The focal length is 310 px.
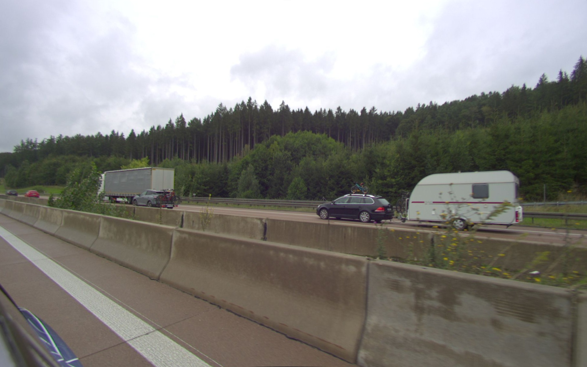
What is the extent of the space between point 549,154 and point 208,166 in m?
67.4

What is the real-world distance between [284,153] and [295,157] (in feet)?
8.04

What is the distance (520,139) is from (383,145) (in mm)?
20564

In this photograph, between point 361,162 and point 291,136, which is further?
point 291,136

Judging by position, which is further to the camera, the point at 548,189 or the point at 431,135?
the point at 431,135

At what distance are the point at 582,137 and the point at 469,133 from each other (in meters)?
18.2

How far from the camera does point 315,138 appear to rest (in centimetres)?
6637

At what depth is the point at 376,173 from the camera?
40.3 m

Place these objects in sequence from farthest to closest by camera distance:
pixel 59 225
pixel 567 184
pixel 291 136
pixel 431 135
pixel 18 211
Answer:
pixel 291 136 → pixel 431 135 → pixel 18 211 → pixel 567 184 → pixel 59 225

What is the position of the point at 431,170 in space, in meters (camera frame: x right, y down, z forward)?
(16.28, -1.37, 34.85)

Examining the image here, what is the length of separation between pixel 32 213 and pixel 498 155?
36.8m

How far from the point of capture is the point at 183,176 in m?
32.0

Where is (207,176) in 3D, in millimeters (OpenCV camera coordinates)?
(-18189, -1268, 67911)

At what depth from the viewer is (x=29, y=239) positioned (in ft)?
30.4

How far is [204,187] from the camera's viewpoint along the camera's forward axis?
2640 inches

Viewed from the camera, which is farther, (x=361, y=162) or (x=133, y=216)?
(x=361, y=162)

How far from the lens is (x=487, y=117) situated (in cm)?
3197

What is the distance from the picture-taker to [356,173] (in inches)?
1689

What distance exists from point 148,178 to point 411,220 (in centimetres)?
2718

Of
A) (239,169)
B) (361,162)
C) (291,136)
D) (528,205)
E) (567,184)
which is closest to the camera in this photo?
(567,184)

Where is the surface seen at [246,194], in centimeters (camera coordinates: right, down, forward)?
(-743, 209, 5375)

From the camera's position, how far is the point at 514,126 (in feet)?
110

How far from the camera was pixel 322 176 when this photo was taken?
43.3 m
